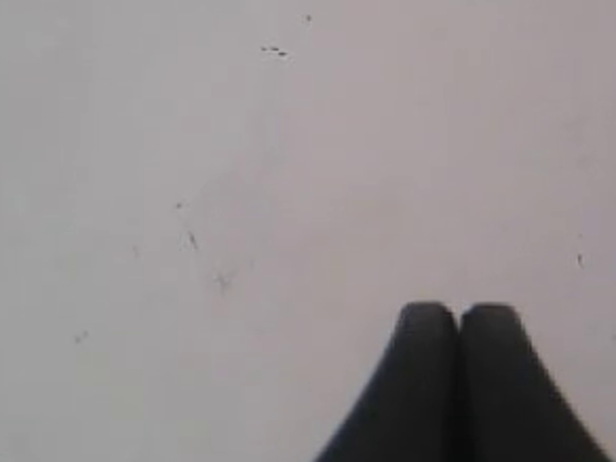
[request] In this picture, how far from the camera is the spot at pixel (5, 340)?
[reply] 27.1 centimetres
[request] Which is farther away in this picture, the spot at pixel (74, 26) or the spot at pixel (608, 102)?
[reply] The spot at pixel (74, 26)
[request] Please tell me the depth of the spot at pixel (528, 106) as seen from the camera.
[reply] 26.9 centimetres
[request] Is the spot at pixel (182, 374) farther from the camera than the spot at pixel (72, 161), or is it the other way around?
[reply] The spot at pixel (72, 161)
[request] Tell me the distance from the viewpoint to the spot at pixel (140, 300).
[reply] 26.7 centimetres
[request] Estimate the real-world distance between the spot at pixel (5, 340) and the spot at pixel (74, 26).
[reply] 10.2 centimetres
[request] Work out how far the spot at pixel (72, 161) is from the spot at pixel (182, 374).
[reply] 7.4 centimetres
